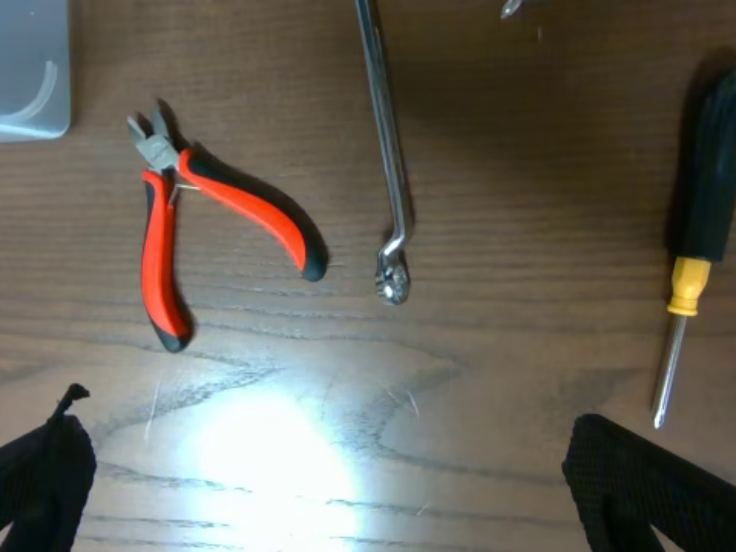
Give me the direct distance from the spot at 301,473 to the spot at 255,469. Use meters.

About 0.022 meters

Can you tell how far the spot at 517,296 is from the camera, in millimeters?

About 226 millimeters

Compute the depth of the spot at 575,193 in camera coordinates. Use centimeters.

About 22.2 centimeters

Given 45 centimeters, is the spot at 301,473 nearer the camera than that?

Yes

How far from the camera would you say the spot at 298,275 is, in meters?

About 0.225 meters

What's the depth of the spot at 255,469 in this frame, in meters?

About 0.235 meters

